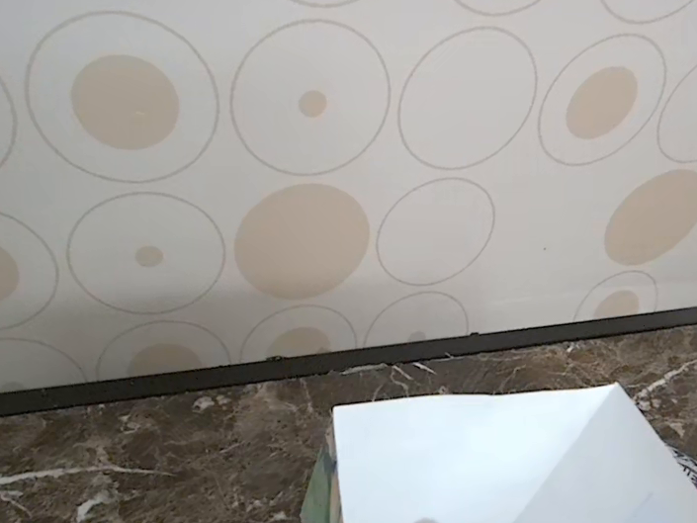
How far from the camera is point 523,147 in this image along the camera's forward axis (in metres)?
0.52

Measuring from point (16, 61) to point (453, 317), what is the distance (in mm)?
388

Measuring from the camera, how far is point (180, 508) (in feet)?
1.53

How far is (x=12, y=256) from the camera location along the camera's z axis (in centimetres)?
47.5

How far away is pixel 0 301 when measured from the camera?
19.48 inches

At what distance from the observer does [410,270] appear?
0.57 m

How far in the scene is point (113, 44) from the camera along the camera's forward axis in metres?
0.40

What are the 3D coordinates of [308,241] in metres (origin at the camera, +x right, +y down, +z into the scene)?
(-0.027, -0.011, 0.528)

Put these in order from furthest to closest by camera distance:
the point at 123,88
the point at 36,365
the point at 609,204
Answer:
the point at 609,204 → the point at 36,365 → the point at 123,88

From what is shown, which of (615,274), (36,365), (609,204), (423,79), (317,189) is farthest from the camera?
(615,274)

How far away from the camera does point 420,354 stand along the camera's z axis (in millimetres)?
597

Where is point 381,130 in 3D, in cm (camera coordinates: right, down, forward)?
(2.6, -8.2, 47.9)

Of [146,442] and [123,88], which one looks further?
[146,442]

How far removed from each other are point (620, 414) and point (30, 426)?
433 millimetres

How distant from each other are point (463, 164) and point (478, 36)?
96mm

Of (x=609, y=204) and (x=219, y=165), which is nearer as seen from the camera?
(x=219, y=165)

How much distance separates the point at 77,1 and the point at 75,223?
0.14 m

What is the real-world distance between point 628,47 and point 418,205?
0.19 meters

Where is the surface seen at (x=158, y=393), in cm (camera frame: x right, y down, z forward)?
(-14.6, 10.1, 53.7)

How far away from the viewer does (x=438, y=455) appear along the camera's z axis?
213 mm

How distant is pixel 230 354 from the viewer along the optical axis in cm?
58.0

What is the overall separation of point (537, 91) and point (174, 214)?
0.886 ft

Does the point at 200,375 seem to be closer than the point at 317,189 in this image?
No
